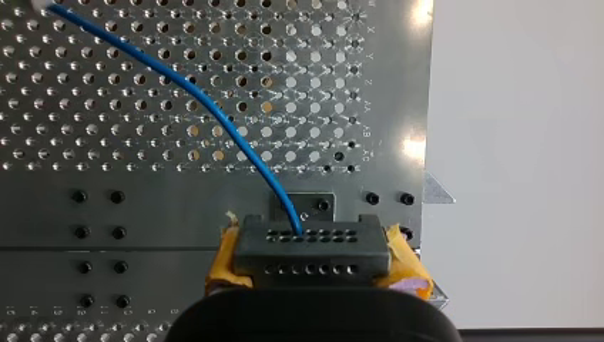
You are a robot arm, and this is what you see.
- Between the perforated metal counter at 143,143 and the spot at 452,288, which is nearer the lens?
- the perforated metal counter at 143,143
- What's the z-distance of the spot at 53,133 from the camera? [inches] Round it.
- roughly 14 inches
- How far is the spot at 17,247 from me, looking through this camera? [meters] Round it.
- roughly 0.36 meters
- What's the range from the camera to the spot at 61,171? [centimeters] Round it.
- roughly 35 centimeters
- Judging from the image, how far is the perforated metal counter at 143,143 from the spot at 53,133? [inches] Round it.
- roughly 3 inches
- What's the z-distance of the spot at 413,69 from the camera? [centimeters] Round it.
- roughly 35 centimeters
